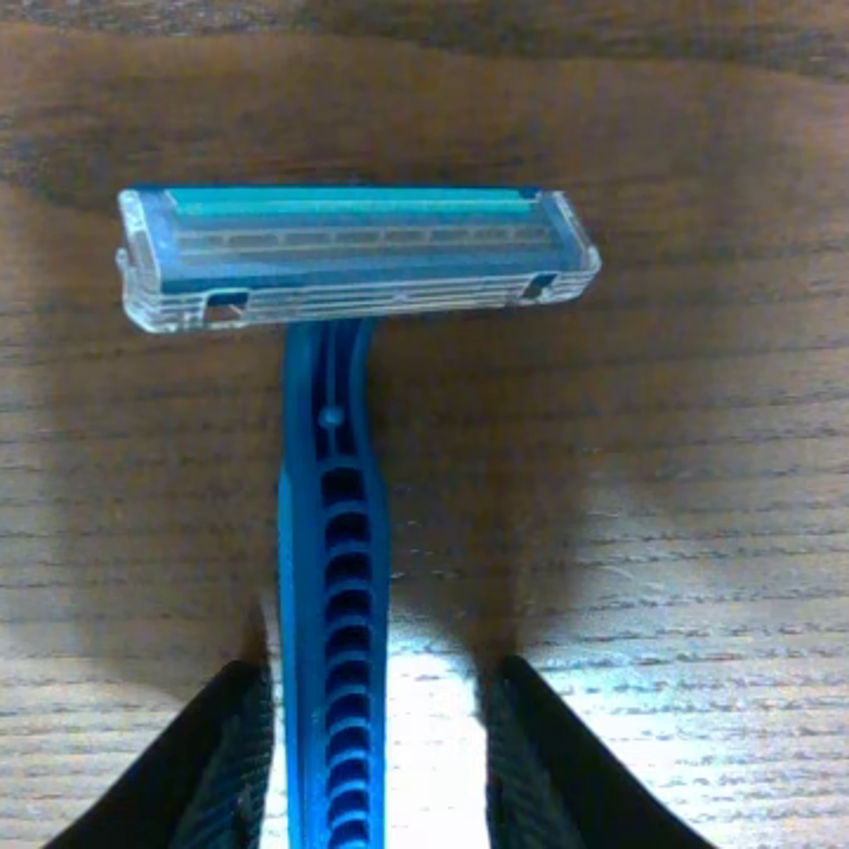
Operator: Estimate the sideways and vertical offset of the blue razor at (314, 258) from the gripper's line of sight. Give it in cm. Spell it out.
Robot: Left: zero centimetres / up: six centimetres
